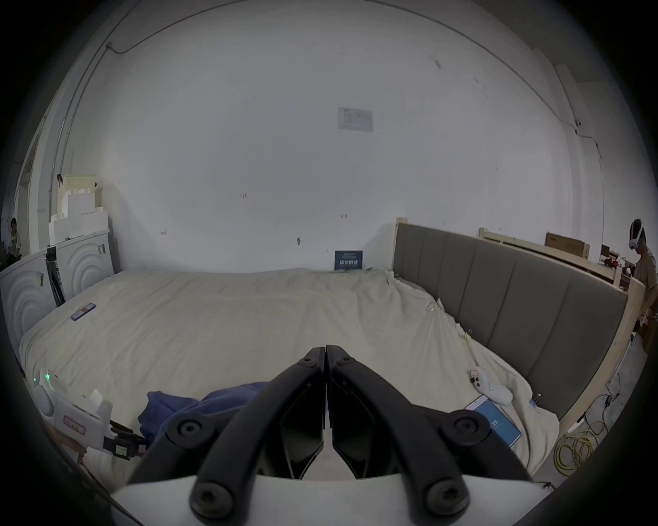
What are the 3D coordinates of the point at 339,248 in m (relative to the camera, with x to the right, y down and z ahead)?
(0.059, -0.096, 1.202)

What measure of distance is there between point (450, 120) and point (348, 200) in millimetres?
1084

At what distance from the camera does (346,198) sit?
3.693ft

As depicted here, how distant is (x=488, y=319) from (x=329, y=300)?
560 millimetres

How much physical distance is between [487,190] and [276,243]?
1.707m

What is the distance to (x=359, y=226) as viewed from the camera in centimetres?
118.1

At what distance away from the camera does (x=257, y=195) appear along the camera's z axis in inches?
41.71

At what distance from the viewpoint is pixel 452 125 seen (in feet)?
3.410

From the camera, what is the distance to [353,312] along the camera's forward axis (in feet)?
2.167

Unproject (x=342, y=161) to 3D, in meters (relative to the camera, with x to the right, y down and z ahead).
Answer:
(0.076, -0.610, 1.064)

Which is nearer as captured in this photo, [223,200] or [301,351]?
[301,351]

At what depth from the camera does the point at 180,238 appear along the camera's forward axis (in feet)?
3.462

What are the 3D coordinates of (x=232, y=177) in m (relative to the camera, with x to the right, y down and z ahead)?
(-0.585, -0.521, 1.008)

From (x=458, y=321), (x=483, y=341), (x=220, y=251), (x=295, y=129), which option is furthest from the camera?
(x=220, y=251)

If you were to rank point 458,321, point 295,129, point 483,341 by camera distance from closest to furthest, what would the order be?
1. point 483,341
2. point 458,321
3. point 295,129

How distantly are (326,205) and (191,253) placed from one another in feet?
3.108

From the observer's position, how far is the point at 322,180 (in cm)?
108.3

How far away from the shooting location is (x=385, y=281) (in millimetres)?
945

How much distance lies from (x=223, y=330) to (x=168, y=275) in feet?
2.693

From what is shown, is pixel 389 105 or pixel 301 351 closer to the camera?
pixel 301 351

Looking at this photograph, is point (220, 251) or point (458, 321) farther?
point (220, 251)

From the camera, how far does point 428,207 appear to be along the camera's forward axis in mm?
1192

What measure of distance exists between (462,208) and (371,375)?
1.582 meters
